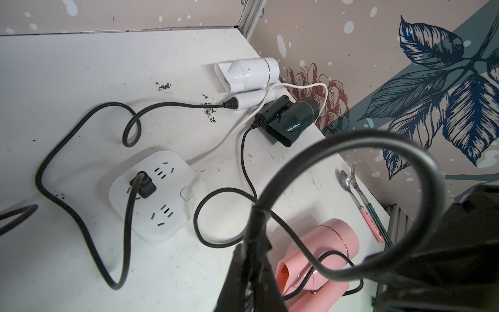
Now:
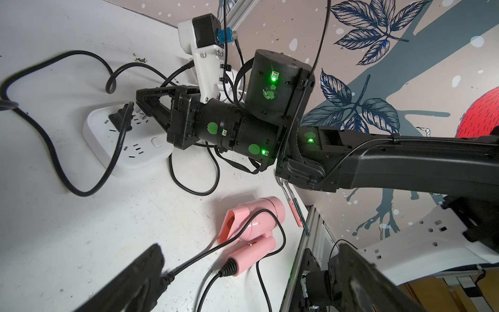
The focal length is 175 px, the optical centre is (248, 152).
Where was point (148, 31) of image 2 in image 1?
[168, 47]
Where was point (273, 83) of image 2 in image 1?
moved
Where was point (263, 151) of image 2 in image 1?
moved
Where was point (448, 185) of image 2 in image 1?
moved
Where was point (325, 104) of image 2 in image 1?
[410, 70]
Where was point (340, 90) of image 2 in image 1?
[439, 43]
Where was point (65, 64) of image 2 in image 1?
[91, 125]
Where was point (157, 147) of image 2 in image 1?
[188, 200]
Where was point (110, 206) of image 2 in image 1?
[149, 277]
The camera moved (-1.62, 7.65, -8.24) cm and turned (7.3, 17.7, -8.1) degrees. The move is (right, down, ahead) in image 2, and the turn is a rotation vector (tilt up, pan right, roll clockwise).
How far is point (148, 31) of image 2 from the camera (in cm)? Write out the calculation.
Same point in image 1: (168, 47)
Lens distortion: small, but non-square pixels can throw off triangulation
Estimated depth ≈ 42.9 cm
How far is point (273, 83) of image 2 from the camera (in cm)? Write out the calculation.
Same point in image 1: it moved, so can't triangulate
Estimated depth ≈ 18.5 cm
